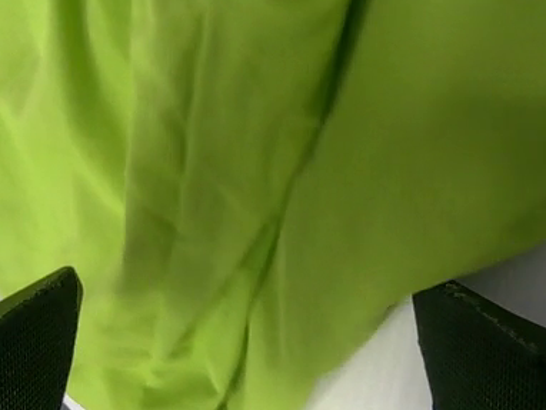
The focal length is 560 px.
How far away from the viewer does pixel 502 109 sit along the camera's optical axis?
12.1 cm

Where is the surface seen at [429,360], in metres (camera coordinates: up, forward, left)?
(-0.037, 0.134, -0.038)

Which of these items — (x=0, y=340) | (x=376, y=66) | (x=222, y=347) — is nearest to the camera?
(x=0, y=340)

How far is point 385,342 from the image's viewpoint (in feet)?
0.553

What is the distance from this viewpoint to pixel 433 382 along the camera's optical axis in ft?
0.426

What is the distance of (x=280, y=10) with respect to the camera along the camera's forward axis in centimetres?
12.5

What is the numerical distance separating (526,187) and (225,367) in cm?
10.5

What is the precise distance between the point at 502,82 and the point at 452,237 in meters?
0.036

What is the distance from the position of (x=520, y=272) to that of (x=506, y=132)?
36mm

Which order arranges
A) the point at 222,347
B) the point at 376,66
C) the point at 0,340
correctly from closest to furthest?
the point at 0,340, the point at 376,66, the point at 222,347

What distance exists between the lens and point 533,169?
0.405 feet

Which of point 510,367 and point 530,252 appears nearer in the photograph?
point 510,367

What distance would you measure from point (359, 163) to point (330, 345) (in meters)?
0.056

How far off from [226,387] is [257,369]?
17 millimetres

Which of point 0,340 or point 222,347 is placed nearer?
point 0,340

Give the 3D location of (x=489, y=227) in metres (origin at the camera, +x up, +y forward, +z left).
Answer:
(-0.005, 0.130, -0.049)

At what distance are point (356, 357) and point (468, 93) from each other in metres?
0.093

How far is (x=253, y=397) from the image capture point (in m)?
0.180

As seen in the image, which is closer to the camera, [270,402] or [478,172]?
[478,172]

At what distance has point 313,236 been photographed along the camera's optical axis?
14.9cm

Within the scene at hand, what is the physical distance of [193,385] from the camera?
0.192m

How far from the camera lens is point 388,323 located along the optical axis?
0.546ft

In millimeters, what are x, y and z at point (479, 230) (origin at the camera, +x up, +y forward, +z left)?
(-6, 130, -47)
